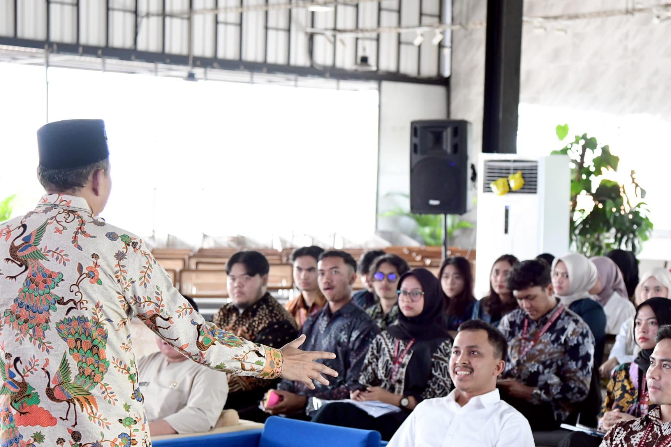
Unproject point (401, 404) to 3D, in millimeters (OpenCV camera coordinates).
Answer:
(307, 844, 4892)

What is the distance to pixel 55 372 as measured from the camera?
7.53 ft

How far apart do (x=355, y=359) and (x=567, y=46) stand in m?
12.9

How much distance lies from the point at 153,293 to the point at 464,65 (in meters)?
17.2

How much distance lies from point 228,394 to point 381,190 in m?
13.7

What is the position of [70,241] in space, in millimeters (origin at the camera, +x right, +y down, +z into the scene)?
(-575, 40, 2328)

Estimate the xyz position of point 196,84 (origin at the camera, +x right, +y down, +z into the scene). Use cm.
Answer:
(-223, -225, 1726)

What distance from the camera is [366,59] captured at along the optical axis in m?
16.5

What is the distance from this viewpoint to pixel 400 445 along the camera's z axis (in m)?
3.76

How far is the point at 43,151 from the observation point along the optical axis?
243 centimetres

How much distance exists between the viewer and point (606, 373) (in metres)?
6.29

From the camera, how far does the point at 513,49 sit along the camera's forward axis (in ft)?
29.6

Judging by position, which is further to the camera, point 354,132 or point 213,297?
point 354,132

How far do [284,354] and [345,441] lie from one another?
1635 millimetres

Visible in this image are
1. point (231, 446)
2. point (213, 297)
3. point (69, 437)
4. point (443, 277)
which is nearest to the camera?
point (69, 437)

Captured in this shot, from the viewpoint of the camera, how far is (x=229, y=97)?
17.7 m

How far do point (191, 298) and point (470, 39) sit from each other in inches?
428

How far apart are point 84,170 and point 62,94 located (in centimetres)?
1442

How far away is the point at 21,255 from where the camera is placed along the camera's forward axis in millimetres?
2336

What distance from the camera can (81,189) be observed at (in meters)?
2.41

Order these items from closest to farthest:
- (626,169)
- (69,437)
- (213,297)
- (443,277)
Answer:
1. (69,437)
2. (443,277)
3. (213,297)
4. (626,169)

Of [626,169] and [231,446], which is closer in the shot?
[231,446]

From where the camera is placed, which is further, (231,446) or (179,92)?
(179,92)
